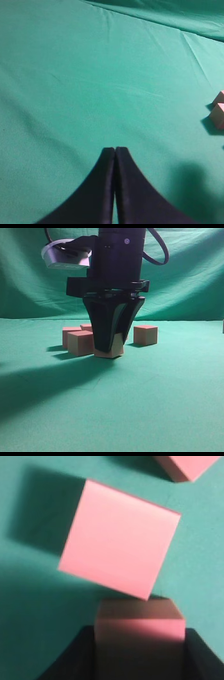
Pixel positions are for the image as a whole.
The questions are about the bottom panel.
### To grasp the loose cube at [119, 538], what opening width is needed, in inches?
Approximately 1.2 inches.

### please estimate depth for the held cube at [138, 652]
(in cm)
Approximately 10.3 centimeters.

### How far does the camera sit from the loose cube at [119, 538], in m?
Approximately 0.097 meters.

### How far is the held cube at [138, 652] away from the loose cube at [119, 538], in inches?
Approximately 1.5 inches.

